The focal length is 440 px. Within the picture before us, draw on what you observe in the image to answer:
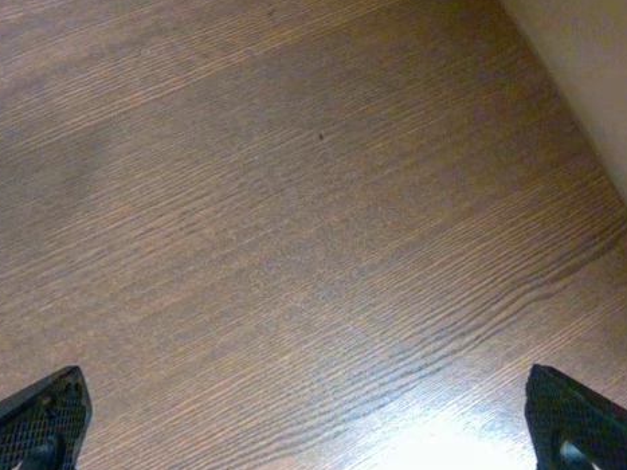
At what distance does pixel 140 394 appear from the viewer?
0.28 meters

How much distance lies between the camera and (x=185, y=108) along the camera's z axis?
1.060 ft

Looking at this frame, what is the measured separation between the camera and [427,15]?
37.6 cm

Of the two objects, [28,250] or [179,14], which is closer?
[28,250]

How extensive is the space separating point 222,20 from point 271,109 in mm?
85

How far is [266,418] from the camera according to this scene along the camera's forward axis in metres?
0.29

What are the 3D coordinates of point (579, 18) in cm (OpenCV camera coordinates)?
(20.7, -16.9, 34.2)

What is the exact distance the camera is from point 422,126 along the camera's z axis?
35.3 cm

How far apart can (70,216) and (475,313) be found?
0.30 metres

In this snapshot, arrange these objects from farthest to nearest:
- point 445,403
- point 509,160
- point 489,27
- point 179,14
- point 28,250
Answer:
point 489,27, point 509,160, point 179,14, point 445,403, point 28,250

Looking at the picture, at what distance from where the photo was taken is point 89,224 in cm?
29.5

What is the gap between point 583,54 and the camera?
1.154 ft

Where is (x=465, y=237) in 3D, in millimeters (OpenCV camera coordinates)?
(117, 2, 341)

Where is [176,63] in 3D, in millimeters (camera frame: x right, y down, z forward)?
(-105, -131, 329)

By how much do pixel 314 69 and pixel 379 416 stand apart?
266mm

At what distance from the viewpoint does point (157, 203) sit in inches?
12.06

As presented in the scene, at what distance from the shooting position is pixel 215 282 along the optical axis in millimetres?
302

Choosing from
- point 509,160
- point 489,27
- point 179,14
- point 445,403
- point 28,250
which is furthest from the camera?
point 489,27

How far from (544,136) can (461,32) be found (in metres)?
0.11

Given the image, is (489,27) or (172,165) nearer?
(172,165)

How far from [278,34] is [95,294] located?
242 mm

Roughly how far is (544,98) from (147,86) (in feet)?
1.08
